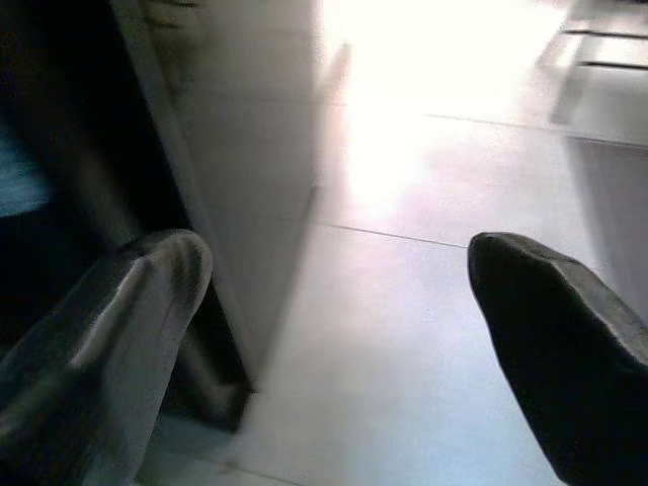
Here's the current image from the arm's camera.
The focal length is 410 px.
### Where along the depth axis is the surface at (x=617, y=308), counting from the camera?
2.6 inches

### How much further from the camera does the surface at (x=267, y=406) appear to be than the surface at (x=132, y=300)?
30.3 inches

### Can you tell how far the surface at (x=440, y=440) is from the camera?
30.5 inches

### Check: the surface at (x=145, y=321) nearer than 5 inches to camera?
yes

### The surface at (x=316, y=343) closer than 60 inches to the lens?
yes

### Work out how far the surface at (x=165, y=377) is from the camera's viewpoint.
3.2 inches

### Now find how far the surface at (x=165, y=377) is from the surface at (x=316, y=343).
33.7 inches

